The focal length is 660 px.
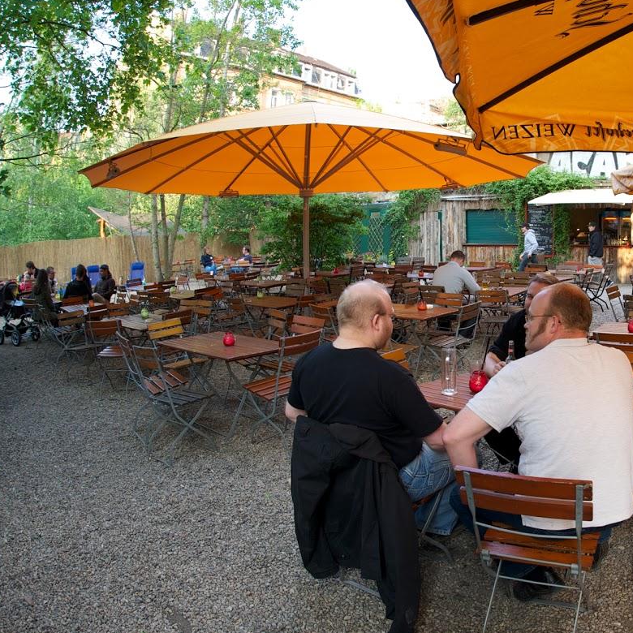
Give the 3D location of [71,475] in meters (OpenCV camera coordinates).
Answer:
(-1.95, 1.26, 5.23)

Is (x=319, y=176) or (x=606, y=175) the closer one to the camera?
(x=319, y=176)

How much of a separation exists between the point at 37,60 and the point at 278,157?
5399mm

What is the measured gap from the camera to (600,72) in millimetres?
3035

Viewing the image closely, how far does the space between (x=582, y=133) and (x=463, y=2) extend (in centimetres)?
208

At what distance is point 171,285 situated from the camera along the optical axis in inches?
491

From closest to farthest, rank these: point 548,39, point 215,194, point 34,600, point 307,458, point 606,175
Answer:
point 548,39
point 307,458
point 34,600
point 215,194
point 606,175

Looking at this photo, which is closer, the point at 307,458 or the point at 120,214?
the point at 307,458

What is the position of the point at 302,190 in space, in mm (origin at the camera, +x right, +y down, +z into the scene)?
(-214, -1881, 9884)

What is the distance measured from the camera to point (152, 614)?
3227 mm

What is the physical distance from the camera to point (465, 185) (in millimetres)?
9997

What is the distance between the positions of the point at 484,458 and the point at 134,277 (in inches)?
781

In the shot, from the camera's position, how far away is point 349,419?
2779mm

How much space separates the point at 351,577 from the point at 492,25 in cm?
269

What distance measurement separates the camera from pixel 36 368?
31.2 feet

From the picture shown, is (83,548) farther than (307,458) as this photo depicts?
Yes

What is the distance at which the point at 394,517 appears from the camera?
2.70 metres

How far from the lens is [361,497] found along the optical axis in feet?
9.19

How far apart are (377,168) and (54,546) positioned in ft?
25.1

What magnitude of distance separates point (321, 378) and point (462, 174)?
25.2ft

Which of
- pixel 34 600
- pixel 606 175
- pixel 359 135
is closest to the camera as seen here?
pixel 34 600

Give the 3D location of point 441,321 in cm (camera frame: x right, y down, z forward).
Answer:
(162, 7, 859)

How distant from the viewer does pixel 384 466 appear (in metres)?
2.74
